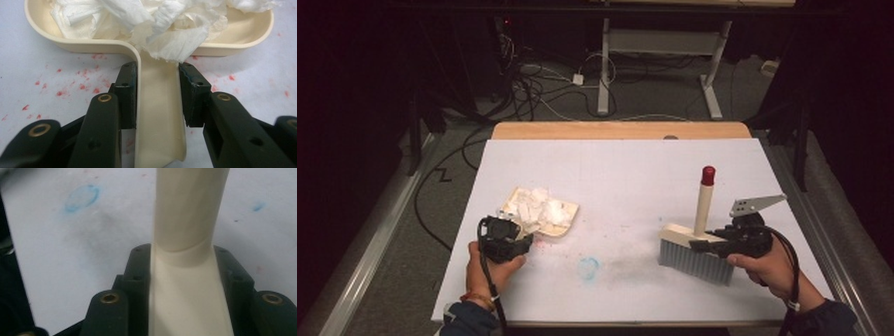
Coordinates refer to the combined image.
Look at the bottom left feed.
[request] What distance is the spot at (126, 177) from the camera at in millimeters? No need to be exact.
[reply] 281 millimeters
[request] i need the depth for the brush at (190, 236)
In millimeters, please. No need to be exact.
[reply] 87 millimeters
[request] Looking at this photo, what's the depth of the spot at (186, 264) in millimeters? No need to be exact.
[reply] 91 millimeters
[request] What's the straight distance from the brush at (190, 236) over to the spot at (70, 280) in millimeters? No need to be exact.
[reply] 174 millimeters
